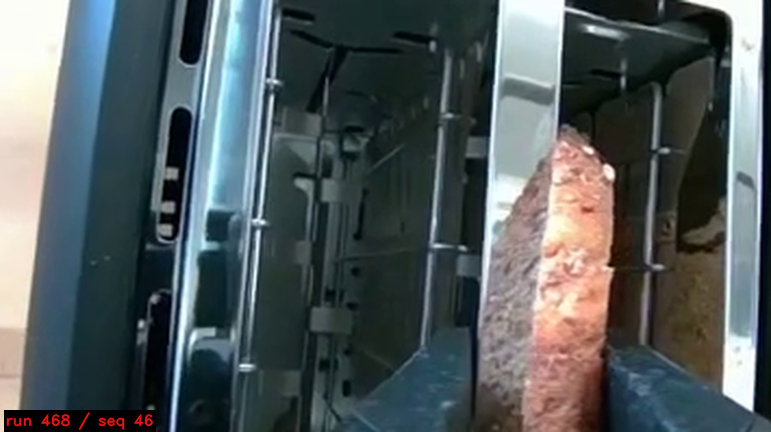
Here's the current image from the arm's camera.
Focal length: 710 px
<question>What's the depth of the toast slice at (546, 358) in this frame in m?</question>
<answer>approx. 0.101 m</answer>
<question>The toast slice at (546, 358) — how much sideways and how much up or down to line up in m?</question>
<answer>left by 0.001 m / up by 0.006 m</answer>
